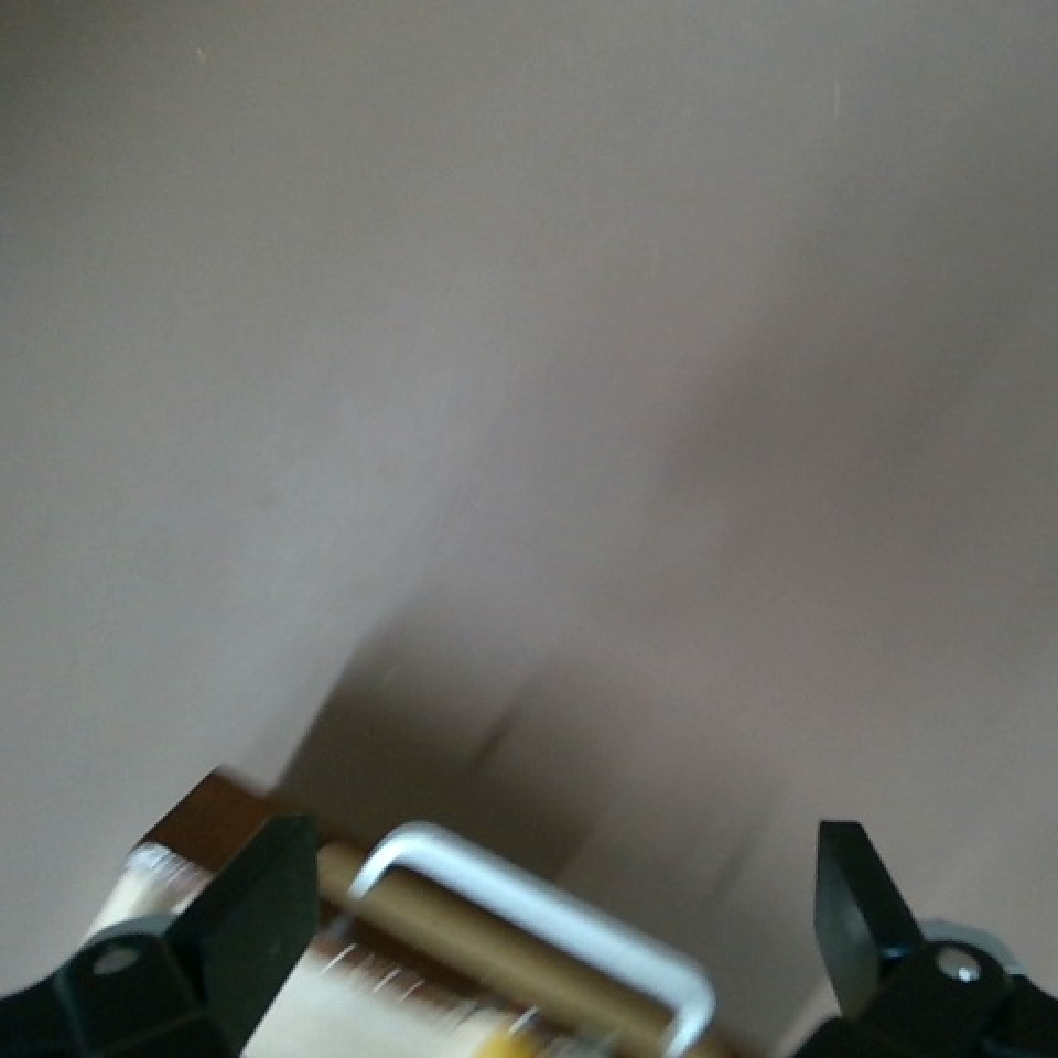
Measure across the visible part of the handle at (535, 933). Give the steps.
True size ≈ 16.2 cm
Endpoints: (373, 851), (707, 1020)
Size in the image = sqrt((707 - 373)^2 + (1020 - 851)^2) = 374 px
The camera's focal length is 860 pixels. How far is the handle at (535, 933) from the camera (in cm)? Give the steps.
Depth = focal length * true size / size in the image = 860 * 16.2 / 374 = 37.3 cm
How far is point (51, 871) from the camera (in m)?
0.505
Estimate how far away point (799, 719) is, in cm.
51.1
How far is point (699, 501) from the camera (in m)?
0.486
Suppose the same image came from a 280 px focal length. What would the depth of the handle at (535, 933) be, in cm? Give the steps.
Depth = focal length * true size / size in the image = 280 * 16.2 / 374 = 12.1 cm
